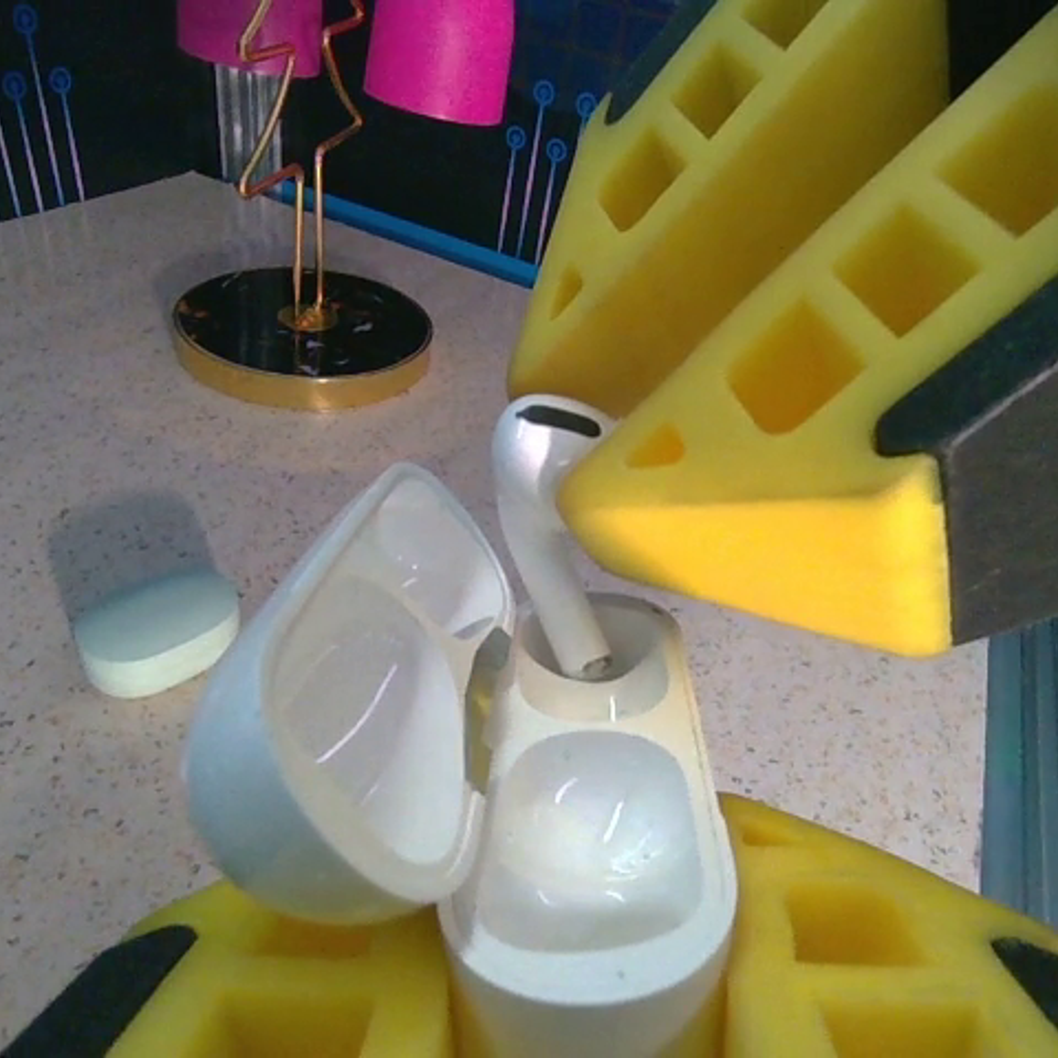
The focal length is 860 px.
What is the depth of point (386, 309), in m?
0.560
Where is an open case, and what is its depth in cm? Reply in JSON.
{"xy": [578, 860], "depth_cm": 6.1}
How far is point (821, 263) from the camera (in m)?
0.071
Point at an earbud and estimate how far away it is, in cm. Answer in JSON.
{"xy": [545, 519], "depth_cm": 8.7}
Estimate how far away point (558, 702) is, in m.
0.078
